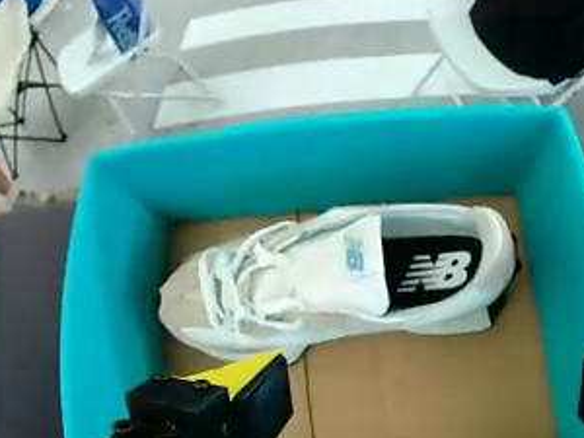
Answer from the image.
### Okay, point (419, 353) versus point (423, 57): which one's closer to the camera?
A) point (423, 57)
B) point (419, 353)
B

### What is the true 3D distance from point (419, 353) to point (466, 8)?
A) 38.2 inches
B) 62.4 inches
A

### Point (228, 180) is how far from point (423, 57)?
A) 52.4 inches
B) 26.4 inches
A

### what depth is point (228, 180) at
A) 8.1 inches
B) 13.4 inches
B

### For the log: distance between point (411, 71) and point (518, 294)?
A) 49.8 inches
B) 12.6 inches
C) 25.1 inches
A

